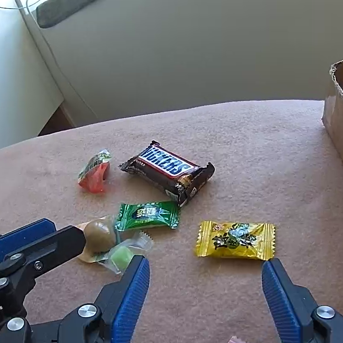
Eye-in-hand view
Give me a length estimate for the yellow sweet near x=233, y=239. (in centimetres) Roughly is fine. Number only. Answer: 5
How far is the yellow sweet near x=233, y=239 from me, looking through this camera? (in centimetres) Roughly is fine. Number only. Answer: 15
